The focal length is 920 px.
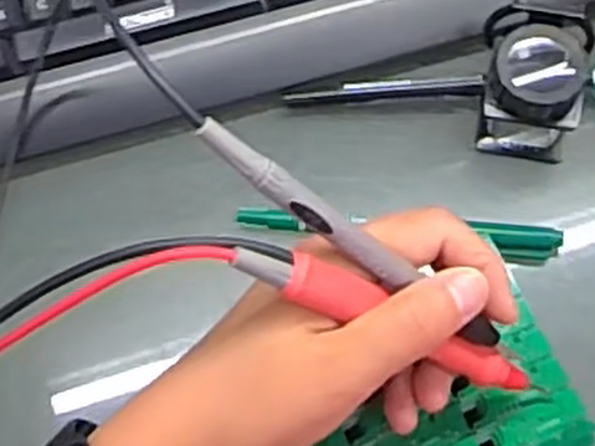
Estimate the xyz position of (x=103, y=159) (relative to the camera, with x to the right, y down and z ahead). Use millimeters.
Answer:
(-88, -29, 425)

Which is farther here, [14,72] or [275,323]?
[14,72]

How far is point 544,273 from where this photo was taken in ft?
1.312

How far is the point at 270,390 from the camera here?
0.961 ft

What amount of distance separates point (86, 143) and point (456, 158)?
169 millimetres

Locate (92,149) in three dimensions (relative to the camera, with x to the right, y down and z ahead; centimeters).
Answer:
(-9.3, -3.4, 42.4)

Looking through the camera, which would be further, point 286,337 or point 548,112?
point 548,112

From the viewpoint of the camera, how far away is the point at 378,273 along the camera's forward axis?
29.7 centimetres

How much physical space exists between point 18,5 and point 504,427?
0.282m

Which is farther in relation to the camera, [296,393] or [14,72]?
[14,72]

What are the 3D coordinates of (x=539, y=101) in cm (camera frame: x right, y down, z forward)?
(10.0, -5.0, 37.4)

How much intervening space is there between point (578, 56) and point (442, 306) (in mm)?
144

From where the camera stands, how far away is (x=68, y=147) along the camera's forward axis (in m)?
0.421

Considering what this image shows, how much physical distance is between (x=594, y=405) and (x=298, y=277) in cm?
16.8

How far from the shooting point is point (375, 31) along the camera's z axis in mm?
430

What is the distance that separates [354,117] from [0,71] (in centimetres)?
16.1

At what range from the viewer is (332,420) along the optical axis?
0.297m

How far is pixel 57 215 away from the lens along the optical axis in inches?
16.63

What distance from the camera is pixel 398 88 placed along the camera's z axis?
425 millimetres

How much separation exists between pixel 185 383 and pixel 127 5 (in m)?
0.198

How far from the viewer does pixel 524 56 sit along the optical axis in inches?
14.91
